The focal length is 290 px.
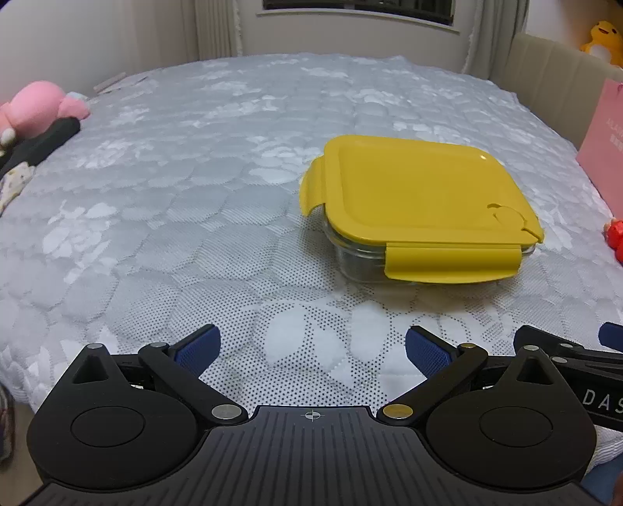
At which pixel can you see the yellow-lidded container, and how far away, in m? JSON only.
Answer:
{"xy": [422, 206], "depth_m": 0.217}

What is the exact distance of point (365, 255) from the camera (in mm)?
199

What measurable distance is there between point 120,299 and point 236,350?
127 millimetres

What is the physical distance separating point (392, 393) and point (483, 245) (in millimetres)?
123

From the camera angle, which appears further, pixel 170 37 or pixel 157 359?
pixel 170 37

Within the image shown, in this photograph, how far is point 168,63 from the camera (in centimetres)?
141.8

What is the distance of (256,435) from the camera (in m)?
0.053

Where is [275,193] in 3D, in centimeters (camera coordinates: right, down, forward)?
(-4.2, -7.3, 32.7)

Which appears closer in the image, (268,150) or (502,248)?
(502,248)

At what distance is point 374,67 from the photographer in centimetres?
86.8

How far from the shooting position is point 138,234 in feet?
0.928

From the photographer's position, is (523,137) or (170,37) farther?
(170,37)

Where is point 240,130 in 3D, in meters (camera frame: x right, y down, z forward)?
(-0.120, -0.214, 0.453)

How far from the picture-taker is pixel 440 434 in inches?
1.96

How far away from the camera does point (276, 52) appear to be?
172.4cm

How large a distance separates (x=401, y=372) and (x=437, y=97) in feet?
2.416

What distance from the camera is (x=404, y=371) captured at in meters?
0.186

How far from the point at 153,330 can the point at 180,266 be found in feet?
0.227
